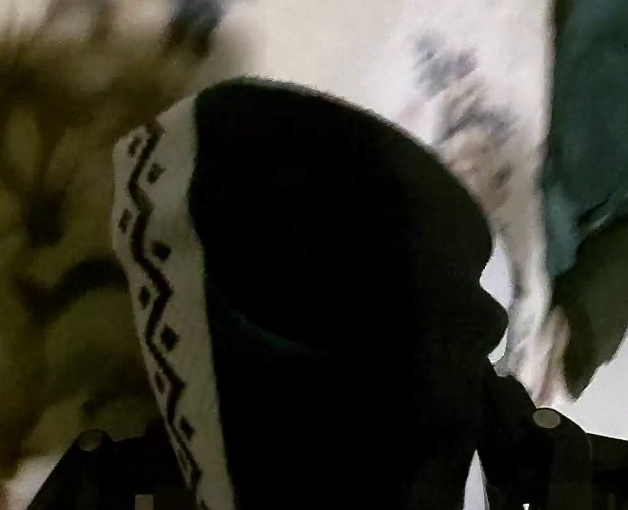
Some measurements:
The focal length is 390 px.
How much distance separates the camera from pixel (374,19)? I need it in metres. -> Around 0.170 metres.
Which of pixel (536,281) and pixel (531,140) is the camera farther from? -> Pixel (536,281).
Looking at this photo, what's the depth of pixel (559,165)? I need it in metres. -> Around 0.433 metres.
